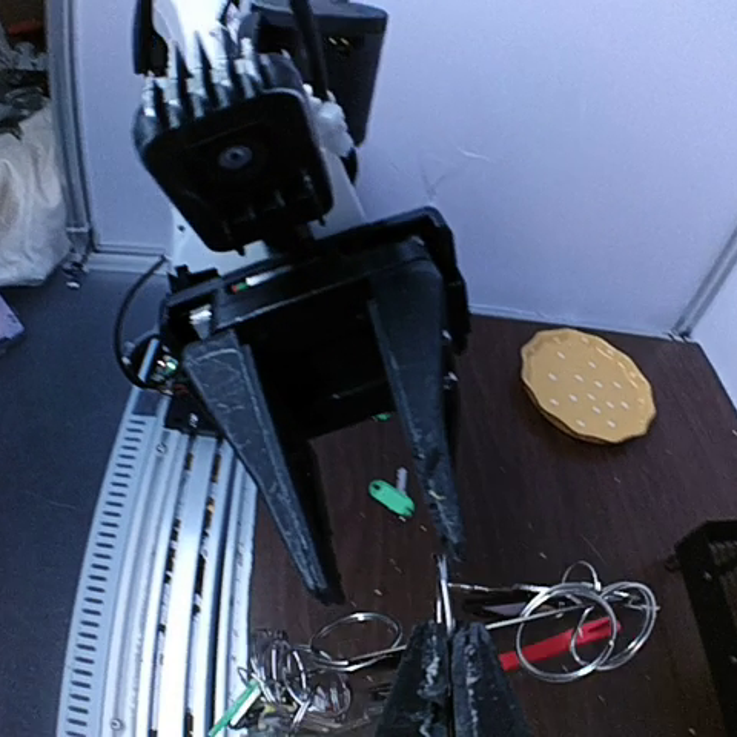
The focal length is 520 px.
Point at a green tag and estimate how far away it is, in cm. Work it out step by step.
Pixel: (383, 492)
Edge pixels: (370, 484), (413, 512)
Span in the image = √((413 - 370)² + (512 - 484)²) = 51 px
Physical span ≈ 5.1 cm
Distance from the camera = focal length · physical span / span in the image = 520 · 5.1 / 51 = 52.0 cm
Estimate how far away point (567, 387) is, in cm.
67.6
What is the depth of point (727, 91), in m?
0.591
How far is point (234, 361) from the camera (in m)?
0.136
